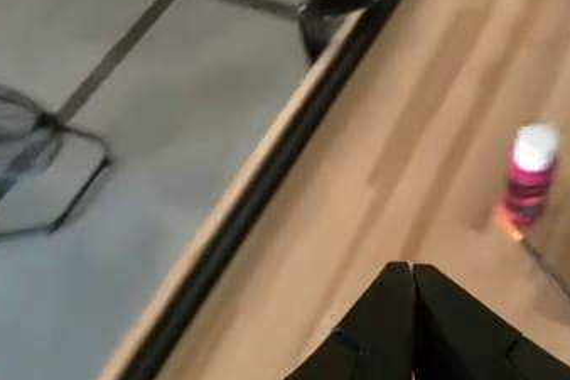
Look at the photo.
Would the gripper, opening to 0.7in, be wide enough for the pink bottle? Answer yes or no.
no

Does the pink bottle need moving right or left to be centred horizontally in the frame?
left

